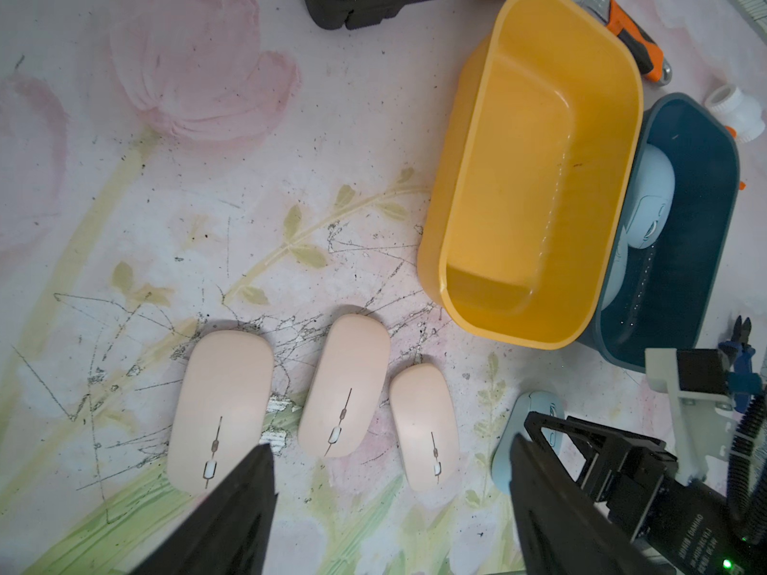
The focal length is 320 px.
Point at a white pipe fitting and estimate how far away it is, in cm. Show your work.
Location: (731, 106)
Opposite edges: (718, 88), (759, 135)
Span in pixels = √((759 - 718)² + (135 - 88)²) = 62 px
Actual span ≈ 7.4 cm
Depth = focal length · actual span / span in pixels = 320 · 7.4 / 62 = 38.2 cm
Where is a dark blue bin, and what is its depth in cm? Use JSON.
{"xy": [655, 314], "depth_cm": 37.8}
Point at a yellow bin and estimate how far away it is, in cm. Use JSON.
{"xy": [530, 186], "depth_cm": 31.9}
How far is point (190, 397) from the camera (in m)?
0.214
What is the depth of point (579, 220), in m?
0.305
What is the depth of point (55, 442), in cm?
20.7
